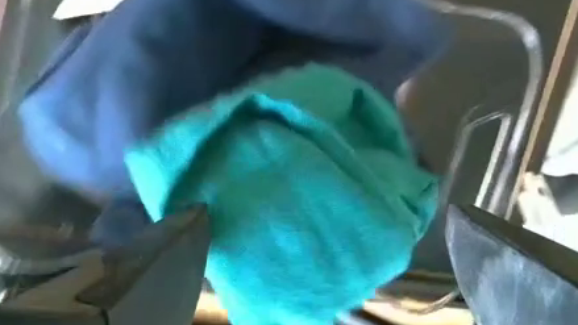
(1) Tell me the distance between the camera and the point at x=153, y=69. Measure in centimeters.
Solution: 15.9 cm
(2) Let me know the depth of the point at x=444, y=59. Measure in centimeters.
Solution: 33.4 cm
(3) Please tell me the depth of the point at x=148, y=234 as seen from the camera. Measure in centimeters.
Solution: 8.3 cm
(4) what is distance between the point at x=444, y=59 and the point at x=519, y=153
Measure in centimeters.
Solution: 12.2 cm
(5) Distance, the point at x=260, y=248 to the point at x=506, y=204? Measure in centimeters.
Solution: 35.2 cm
(6) What is the range offset of the point at x=519, y=153 behind the point at x=194, y=211? Measure in centimeters.
Solution: 28.4 cm
(7) If you measured from the camera, would the point at x=506, y=204 or the point at x=260, y=248 be closer?
Solution: The point at x=260, y=248
